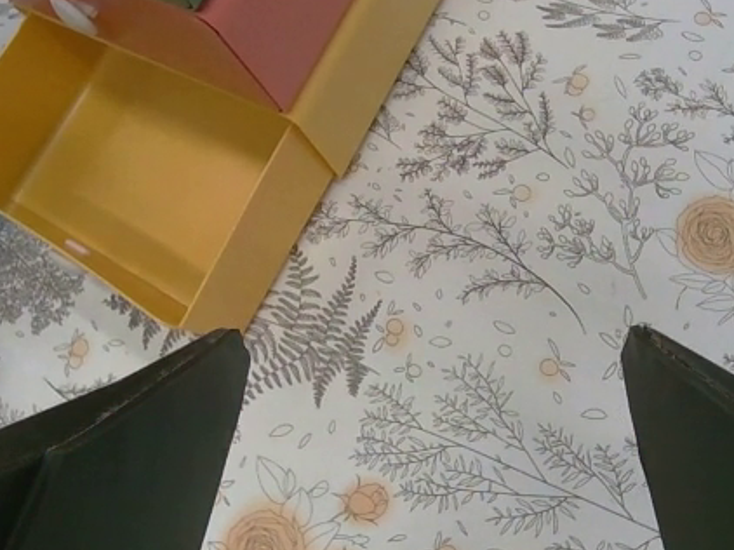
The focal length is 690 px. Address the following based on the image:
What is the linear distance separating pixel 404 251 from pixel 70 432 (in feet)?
0.89

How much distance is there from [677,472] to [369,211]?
0.27 meters

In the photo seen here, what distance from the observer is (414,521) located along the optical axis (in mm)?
318

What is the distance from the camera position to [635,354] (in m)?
0.14

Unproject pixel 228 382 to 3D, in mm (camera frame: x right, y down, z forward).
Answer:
(-27, 21, 142)

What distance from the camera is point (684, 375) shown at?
109 mm

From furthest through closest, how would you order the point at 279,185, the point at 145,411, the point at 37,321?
the point at 37,321
the point at 279,185
the point at 145,411

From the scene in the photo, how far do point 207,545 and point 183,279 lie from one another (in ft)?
0.45

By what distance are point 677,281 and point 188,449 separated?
0.857 feet

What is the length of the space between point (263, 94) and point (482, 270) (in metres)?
0.14

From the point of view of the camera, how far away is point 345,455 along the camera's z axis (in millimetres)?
335

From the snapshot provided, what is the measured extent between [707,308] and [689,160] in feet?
0.25

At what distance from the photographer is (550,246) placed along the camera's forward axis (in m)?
0.33

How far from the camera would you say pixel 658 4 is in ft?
1.15

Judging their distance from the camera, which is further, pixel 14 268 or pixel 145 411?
pixel 14 268

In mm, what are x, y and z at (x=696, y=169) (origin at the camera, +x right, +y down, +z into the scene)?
(163, -52, 321)

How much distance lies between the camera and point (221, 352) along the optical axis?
0.448 feet

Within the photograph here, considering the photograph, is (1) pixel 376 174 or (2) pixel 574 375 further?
(1) pixel 376 174

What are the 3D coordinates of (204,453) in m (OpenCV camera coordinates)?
(-0.029, 0.032, 0.128)

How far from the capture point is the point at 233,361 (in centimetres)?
14.4

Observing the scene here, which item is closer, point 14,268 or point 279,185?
point 279,185

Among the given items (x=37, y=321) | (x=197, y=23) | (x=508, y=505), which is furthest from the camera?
(x=37, y=321)

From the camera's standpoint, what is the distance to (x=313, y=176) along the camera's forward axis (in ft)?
1.15
